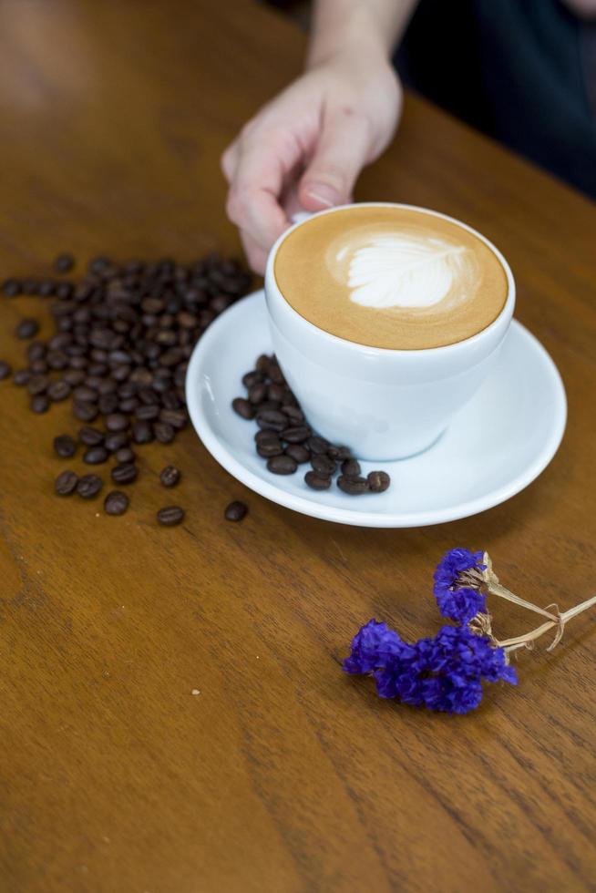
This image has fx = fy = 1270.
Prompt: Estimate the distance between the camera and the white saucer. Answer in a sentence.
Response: The depth of the white saucer is 0.527 m.

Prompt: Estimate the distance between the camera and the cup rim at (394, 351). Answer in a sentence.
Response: The depth of the cup rim at (394, 351) is 0.474 m.

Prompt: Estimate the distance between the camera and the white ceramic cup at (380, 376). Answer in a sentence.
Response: The depth of the white ceramic cup at (380, 376) is 0.482 m.

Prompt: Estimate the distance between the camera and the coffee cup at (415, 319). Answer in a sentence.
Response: The depth of the coffee cup at (415, 319) is 0.494 m.

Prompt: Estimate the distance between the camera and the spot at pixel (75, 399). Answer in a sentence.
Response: The depth of the spot at pixel (75, 399) is 0.566 m.

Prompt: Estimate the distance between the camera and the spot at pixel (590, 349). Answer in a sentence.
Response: The depth of the spot at pixel (590, 349) is 0.607 m.

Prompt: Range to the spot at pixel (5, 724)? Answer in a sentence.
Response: The distance from the camera to the spot at pixel (5, 724) is 0.446 m.

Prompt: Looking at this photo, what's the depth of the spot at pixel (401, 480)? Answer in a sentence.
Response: In camera coordinates, the spot at pixel (401, 480) has a depth of 0.528 m.

